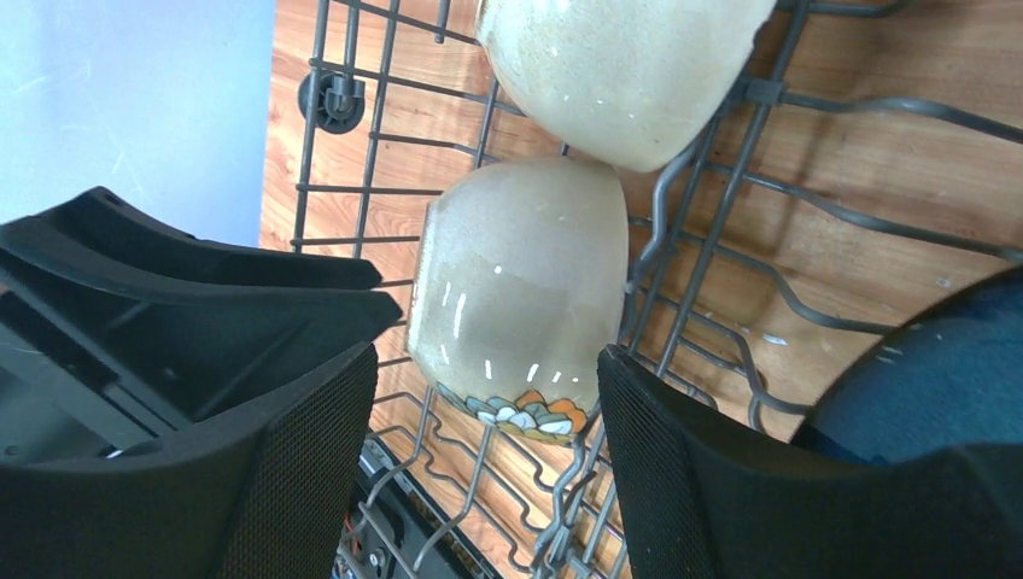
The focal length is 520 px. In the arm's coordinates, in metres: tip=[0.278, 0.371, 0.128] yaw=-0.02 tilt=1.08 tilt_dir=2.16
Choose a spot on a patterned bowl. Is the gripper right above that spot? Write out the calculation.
Patterned bowl: at (524, 253)
Going straight down, the gripper lands at: (509, 350)
Gap right in the picture ≈ -0.001 m
Gap up in the picture ≈ 0.029 m
Picture right, in the arm's axes = (cos(yaw), sin(yaw)) = (cos(-0.02), sin(-0.02)) = (1.000, -0.020)
Picture up, in the arm's axes = (-sin(yaw), cos(yaw)) = (0.020, 1.000)
Move = gap right * picture right + gap up * picture up = -0.001 * (1.000, -0.020) + 0.029 * (0.020, 1.000) = (0.000, 0.029) m
Goal = tip + move = (0.278, 0.371) + (0.000, 0.029) = (0.278, 0.400) m
Length of the move = sqrt(0.000^2 + 0.029^2) = 0.029 m
Lined up (within 0.02 m)? 0.029 >= 0.02, so no
